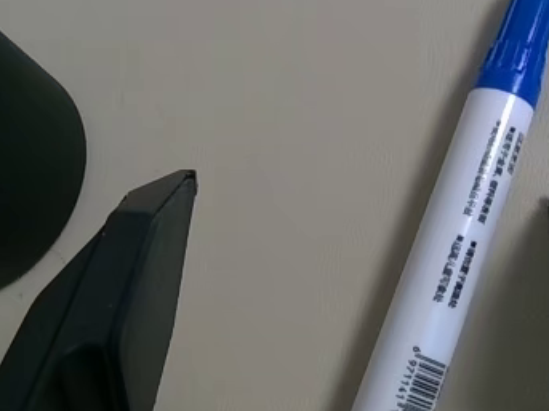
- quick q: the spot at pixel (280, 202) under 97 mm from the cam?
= no
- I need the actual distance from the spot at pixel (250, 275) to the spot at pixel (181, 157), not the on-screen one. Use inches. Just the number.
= 1.2
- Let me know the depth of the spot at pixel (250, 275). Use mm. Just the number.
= 126
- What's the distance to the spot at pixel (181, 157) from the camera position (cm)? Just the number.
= 13.6
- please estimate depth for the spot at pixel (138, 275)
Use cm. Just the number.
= 8.7
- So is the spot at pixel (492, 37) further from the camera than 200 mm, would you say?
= no
